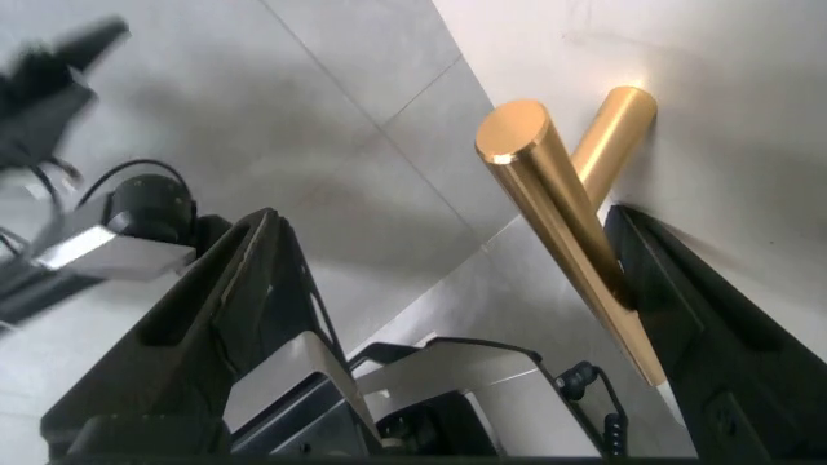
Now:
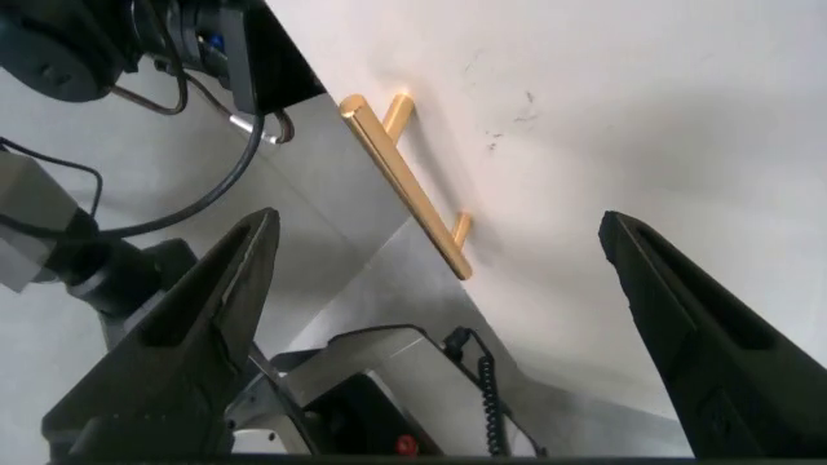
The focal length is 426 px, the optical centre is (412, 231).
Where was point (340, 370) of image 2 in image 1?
[436, 381]
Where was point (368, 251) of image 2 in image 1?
[486, 232]
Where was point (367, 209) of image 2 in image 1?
[491, 187]
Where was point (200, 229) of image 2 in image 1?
[309, 198]
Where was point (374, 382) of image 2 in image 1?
[471, 406]
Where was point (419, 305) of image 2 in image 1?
[537, 306]
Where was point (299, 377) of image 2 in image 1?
[391, 377]
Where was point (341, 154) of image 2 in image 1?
[468, 124]
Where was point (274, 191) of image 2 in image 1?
[388, 163]
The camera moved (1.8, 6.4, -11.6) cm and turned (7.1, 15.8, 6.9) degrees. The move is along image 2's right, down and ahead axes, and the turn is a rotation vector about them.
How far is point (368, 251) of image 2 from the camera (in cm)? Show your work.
In image 1: (486, 232)
Lens distortion: small
With the camera's turn undone = (486, 232) rotated by (-7.1, -15.8, -6.9) degrees = (371, 283)
Shift in y = 283 - 251 = 32 px
Pixels from centre = 283 - 231 = 52 px
Depth = (focal length · move down - pixels from centre · move ahead) / shift = (426 · 6.4 - 52 · (-11.6)) / 32 = (2726.4 - (-603.2)) / 32 = 3329.6 / 32 = 104.0 cm
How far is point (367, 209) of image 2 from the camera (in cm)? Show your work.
In image 1: (491, 187)
Lens distortion: small
With the camera's turn undone = (491, 187) rotated by (-7.1, -15.8, -6.9) degrees = (370, 238)
Shift in y = 238 - 209 = 29 px
Pixels from centre = 238 - 231 = 7 px
Depth = (focal length · move down - pixels from centre · move ahead) / shift = (426 · 6.4 - 7 · (-11.6)) / 29 = (2726.4 - (-81.2)) / 29 = 2807.6 / 29 = 96.8 cm
